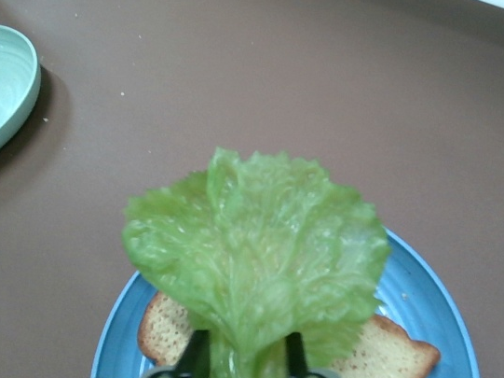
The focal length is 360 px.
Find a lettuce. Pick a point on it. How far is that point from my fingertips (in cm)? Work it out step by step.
Where the fingertips would meet: pixel (248, 353), depth ≈ 16.4 cm
Lettuce: pixel (271, 250), depth ≈ 15.0 cm
Forward = object depth − fingertip depth = 15.0 − 16.4 = -1.4 cm
Right of the fingertips ≈ 1.0 cm
Down from the fingertips ≈ -4.8 cm
Distance = √(forward² + right² + down²) = √((-1.4)² + 1.0² + (-4.8)²) = 5.1 cm
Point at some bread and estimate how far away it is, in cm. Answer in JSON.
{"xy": [397, 360], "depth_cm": 18.4}
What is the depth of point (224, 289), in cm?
14.3
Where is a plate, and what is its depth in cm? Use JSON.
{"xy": [417, 301], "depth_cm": 20.2}
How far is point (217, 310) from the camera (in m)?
0.141
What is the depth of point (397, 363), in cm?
18.4
